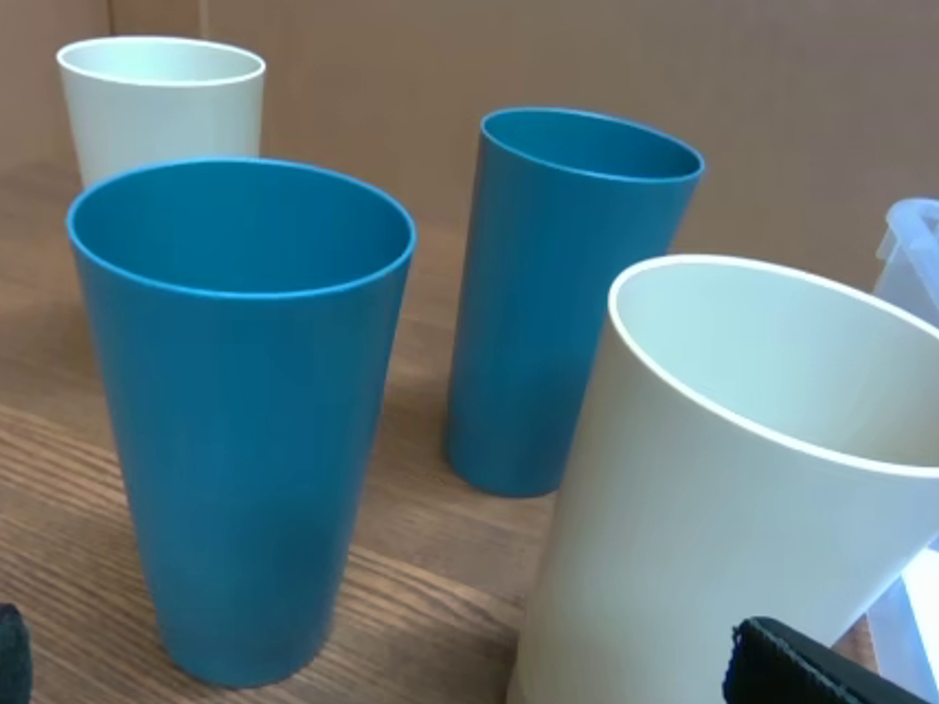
Pick left or right: where is the gripper relative to the blue cup at [240, 411] in the picture?
(A) right (B) left
Answer:
A
For lining up with the cream cup at [760, 498], which lateral direction is correct for the gripper?
(A) right (B) left
Answer:
A
Does pushing the gripper 10 centimetres ahead make its fingertips undershoot the blue cup at [240, 411]?
(A) Yes (B) No
Answer:
B
